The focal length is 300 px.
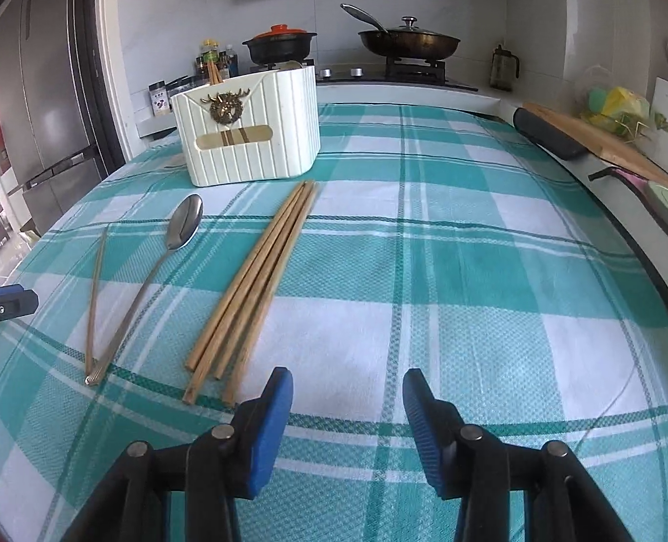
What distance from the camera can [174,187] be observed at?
354mm

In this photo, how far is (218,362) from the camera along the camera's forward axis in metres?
0.150

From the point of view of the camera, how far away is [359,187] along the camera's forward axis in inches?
11.62

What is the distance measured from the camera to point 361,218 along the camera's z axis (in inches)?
9.82

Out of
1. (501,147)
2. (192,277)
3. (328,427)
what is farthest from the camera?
(501,147)

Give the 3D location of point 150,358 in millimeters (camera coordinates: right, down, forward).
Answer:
(-113, 51, 153)

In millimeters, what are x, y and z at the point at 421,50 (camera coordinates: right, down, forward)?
(237, -639, 659)

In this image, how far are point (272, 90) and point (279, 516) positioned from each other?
328 mm

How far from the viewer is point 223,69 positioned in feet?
3.135

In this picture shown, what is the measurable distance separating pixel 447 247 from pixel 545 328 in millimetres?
95

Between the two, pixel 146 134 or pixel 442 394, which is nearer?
pixel 442 394

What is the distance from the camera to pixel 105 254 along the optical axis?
0.252m

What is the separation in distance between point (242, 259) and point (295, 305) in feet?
0.221

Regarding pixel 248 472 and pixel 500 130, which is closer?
pixel 248 472

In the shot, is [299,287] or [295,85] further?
[295,85]

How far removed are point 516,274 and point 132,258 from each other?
32.6cm

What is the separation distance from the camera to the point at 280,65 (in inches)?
31.58

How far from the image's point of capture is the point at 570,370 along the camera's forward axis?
0.409 feet

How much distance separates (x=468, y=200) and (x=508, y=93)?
869 millimetres

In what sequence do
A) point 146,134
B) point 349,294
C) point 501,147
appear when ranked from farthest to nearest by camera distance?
1. point 146,134
2. point 501,147
3. point 349,294

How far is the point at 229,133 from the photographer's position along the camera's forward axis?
289mm

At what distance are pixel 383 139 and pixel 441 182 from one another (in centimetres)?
17.0

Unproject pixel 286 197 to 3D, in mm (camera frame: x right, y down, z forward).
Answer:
(-47, -74, 291)
